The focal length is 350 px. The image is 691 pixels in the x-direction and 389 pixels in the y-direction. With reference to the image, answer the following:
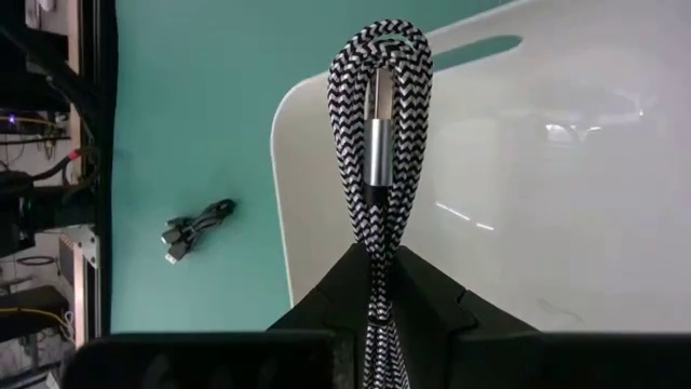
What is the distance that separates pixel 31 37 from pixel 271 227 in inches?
13.59

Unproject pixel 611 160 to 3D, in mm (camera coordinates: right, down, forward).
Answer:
(124, -18, 163)

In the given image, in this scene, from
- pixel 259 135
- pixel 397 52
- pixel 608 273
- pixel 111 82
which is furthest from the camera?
pixel 111 82

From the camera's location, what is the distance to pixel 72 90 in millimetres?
398

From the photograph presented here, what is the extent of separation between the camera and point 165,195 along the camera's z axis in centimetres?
37.8

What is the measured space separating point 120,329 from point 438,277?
1.853ft

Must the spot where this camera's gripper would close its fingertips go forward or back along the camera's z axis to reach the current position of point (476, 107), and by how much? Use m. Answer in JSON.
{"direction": "forward", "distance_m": 0.083}

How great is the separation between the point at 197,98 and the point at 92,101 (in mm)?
187

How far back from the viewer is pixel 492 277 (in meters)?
0.20

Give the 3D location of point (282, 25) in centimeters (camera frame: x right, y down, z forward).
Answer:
(-4.8, -12.6, 25.4)

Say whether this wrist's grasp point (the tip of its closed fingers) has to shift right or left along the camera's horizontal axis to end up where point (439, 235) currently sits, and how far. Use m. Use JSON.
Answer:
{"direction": "right", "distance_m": 0.047}

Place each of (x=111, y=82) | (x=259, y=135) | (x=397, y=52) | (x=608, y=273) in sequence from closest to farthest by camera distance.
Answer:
(x=397, y=52) → (x=608, y=273) → (x=259, y=135) → (x=111, y=82)

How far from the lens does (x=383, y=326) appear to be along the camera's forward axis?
9.5cm

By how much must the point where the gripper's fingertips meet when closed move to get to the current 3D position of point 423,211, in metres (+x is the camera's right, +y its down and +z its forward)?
(0.037, -0.011, 0.112)

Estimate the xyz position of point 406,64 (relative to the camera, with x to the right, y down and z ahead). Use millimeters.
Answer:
(14, -33, 86)

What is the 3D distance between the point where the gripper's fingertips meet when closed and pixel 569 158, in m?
0.12

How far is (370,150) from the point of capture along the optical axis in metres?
0.09

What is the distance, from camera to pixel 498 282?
0.20 metres

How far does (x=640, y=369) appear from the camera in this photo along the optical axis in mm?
35

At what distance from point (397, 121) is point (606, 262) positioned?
14.8 cm

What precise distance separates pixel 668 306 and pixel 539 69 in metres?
0.12

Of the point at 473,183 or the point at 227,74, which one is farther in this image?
the point at 227,74

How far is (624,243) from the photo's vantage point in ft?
0.54

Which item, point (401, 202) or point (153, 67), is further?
point (153, 67)

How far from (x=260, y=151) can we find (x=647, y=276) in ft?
0.82

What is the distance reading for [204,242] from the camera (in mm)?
339

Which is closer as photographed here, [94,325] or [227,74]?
[227,74]
